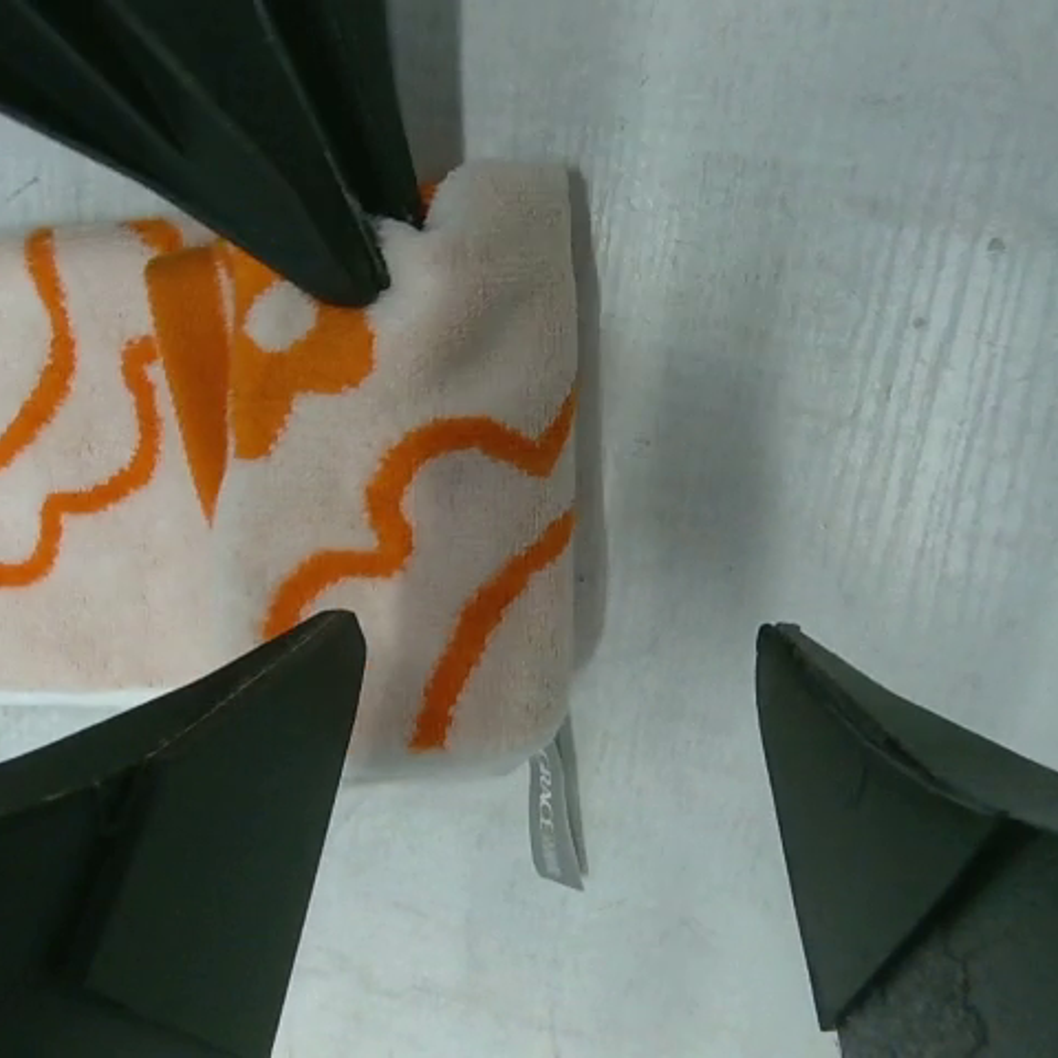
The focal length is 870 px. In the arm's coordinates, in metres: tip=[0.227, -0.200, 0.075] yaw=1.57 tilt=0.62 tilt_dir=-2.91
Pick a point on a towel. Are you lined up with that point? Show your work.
Towel: pixel (159, 457)
Going straight down, the gripper lands at: (607, 540)
Error right in the image: about -0.111 m
Error up in the image: about 0.018 m
Image right, in the arm's axes = (cos(yaw), sin(yaw)) = (cos(1.57), sin(1.57)) = (0.001, 1.000)
Image up, in the arm's axes = (-sin(yaw), cos(yaw)) = (-1.000, 0.001)
Move = error right * image right + error up * image up = -0.111 * (0.001, 1.000) + 0.018 * (-1.000, 0.001) = (-0.018, -0.111) m
New position = tip + move = (0.227, -0.200) + (-0.018, -0.111) = (0.209, -0.311) m
Distance to move = sqrt((-0.018)^2 + (-0.111)^2) = 0.112 m
Lined up (within 0.02 m)? 0.112 >= 0.02, so no
